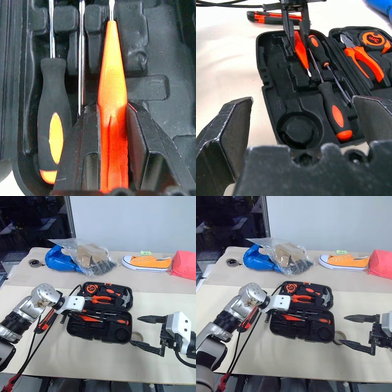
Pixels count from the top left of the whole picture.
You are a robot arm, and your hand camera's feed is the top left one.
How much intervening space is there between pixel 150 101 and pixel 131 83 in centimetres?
1.8

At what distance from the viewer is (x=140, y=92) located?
0.364 ft

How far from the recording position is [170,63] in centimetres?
11.2

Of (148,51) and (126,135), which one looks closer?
(126,135)

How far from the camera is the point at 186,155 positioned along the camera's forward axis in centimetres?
10.3

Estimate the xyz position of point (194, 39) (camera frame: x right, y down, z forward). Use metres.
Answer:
(0.065, -0.039, 0.106)

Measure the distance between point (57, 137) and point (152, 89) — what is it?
0.070 m

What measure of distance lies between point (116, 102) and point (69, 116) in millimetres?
31

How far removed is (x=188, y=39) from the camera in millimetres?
110

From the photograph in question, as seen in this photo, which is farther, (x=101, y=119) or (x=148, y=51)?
(x=148, y=51)

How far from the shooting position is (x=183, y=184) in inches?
2.02

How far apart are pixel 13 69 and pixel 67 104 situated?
1.57 inches

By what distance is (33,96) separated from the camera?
10.4 cm

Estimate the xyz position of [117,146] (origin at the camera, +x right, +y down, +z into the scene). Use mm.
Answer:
(10, 26, 86)

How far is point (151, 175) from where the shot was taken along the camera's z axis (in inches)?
2.52

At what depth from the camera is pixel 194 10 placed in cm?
10.4
